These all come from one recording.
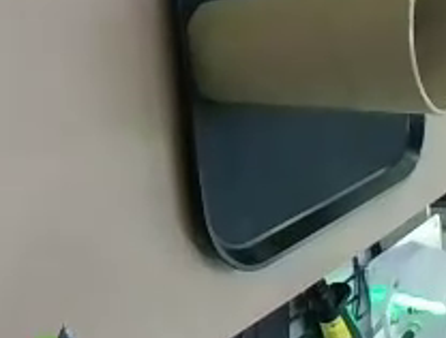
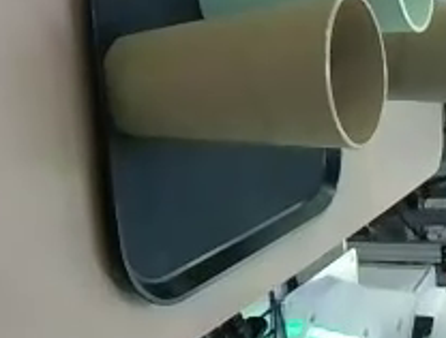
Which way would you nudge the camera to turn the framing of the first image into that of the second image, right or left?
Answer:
Right.
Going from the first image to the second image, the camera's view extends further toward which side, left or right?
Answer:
Right.
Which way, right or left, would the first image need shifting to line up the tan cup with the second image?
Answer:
Left.
